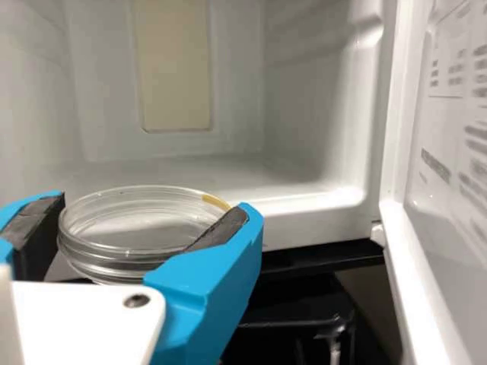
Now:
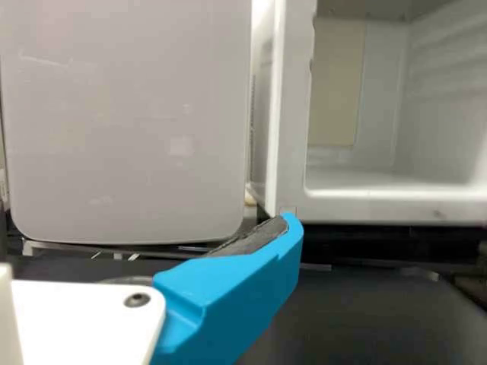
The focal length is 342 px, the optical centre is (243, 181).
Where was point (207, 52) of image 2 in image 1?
out of view
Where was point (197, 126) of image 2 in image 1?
out of view
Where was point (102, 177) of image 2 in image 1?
out of view
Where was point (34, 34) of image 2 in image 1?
out of view
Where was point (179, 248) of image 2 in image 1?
out of view
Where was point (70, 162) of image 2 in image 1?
out of view
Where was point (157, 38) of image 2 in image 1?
out of view
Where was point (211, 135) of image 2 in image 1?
out of view
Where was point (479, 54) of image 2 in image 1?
out of view
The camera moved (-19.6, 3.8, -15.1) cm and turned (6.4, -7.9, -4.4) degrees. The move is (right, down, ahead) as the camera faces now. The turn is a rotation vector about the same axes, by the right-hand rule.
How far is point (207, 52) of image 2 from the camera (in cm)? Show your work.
In image 1: out of view, so can't triangulate
Estimated depth ≈ 37.9 cm
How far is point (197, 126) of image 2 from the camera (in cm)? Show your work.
In image 1: out of view, so can't triangulate
Estimated depth ≈ 39.4 cm
